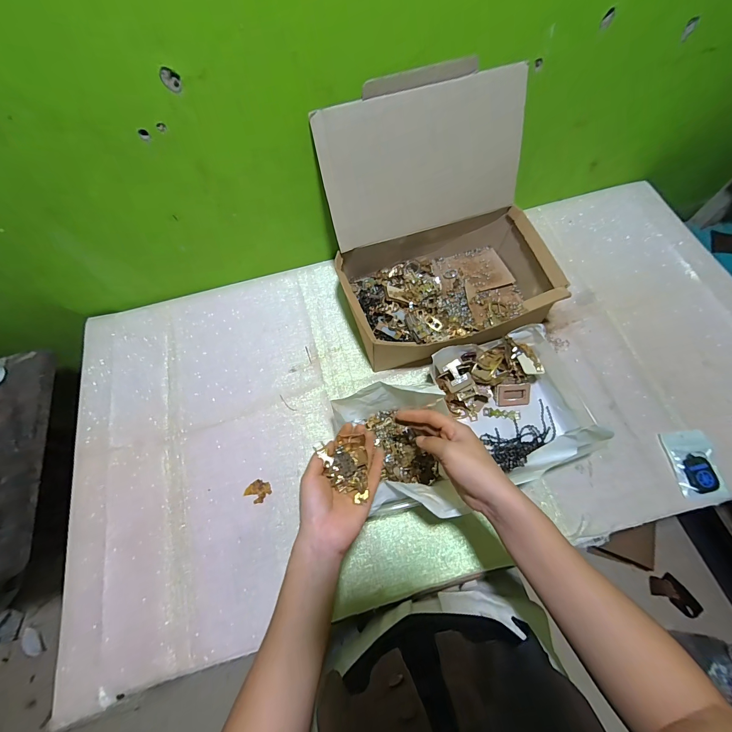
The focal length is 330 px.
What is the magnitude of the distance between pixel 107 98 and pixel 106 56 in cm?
4.1

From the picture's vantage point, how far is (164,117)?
404 millimetres

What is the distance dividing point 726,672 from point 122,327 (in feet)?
5.09

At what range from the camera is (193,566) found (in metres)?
0.48

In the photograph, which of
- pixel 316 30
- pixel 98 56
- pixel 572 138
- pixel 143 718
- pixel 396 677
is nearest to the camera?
pixel 396 677

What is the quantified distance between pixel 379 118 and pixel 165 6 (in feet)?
0.82

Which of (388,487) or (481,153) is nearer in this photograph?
(388,487)

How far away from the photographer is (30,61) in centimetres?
33.5

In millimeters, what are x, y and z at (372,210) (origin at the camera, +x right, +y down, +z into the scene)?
(10, -249, 530)

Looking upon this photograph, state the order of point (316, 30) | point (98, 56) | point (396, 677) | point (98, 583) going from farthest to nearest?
1. point (98, 583)
2. point (316, 30)
3. point (98, 56)
4. point (396, 677)

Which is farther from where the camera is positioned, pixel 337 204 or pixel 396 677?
pixel 337 204

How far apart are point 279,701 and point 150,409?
18.42 inches

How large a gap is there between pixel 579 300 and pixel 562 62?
36.1 centimetres

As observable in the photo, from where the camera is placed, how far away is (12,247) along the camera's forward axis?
492 mm

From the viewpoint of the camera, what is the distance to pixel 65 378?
63.6cm

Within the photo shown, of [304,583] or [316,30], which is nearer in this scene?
[304,583]

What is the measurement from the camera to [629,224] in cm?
66.7

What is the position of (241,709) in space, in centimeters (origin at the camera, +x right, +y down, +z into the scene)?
(-10.1, 27.9, 26.9)

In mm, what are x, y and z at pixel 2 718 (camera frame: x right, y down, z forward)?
(-1058, 1026, 966)

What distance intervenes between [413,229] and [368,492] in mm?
430

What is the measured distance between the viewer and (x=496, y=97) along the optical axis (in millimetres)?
464

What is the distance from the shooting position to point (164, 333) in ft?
2.07

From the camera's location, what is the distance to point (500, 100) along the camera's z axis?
0.47 metres
